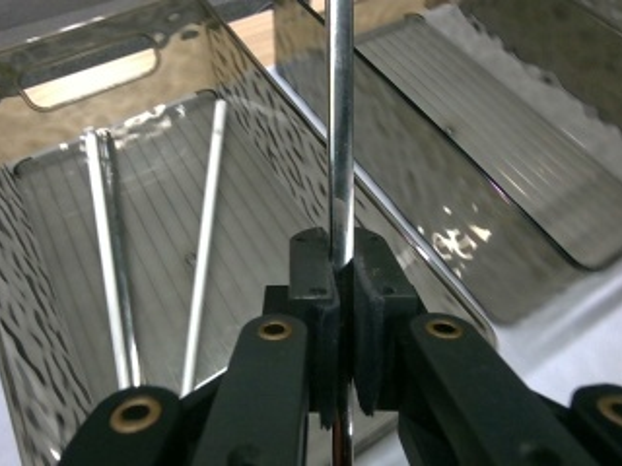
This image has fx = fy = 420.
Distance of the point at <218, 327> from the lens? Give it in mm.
224
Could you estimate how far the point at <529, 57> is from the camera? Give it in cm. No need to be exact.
31
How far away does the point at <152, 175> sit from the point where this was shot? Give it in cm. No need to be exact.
27
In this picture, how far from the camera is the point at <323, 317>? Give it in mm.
75
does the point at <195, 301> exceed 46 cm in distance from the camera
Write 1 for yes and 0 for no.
0
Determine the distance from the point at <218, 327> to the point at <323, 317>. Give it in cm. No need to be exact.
16
